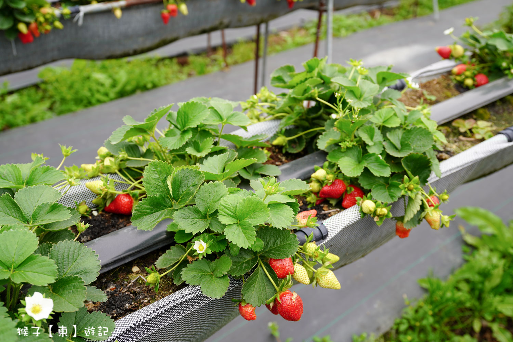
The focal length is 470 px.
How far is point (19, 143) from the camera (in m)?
1.906
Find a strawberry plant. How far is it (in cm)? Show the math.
Pixel: (356, 137)
Opposite edges: (273, 72), (450, 218)
Apparent size = sqrt((450 - 273)**2 + (218 - 72)**2) = 229 px
True size ~ 42.5 cm
Distance = focal length * true size / apparent size = 470 * 42.5 / 229 = 87.2 cm
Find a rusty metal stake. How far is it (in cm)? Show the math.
Pixel: (256, 58)
Opposite edges: (255, 93), (258, 23)
Apparent size = sqrt((258 - 255)**2 + (93 - 23)**2) = 70 px
True size ~ 26.7 cm
Distance = focal length * true size / apparent size = 470 * 26.7 / 70 = 179.3 cm
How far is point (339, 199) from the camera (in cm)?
88.8
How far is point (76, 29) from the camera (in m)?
1.412
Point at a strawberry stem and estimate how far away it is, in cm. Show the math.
Pixel: (267, 275)
Opposite edges: (258, 258), (278, 291)
Apparent size = sqrt((278 - 258)**2 + (291 - 258)**2) = 39 px
True size ~ 5.6 cm
Distance = focal length * true size / apparent size = 470 * 5.6 / 39 = 67.5 cm
